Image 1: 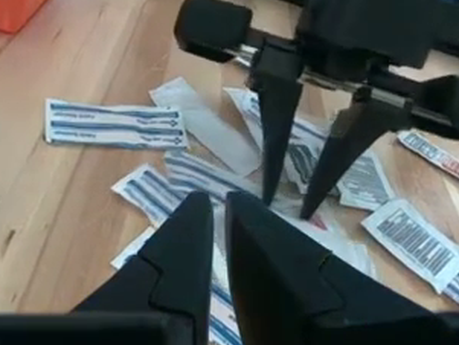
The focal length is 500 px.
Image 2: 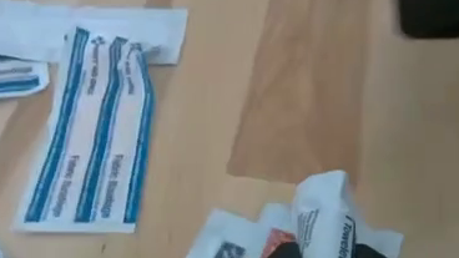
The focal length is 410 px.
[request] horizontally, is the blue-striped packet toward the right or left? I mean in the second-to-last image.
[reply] left
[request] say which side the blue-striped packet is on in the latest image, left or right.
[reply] left
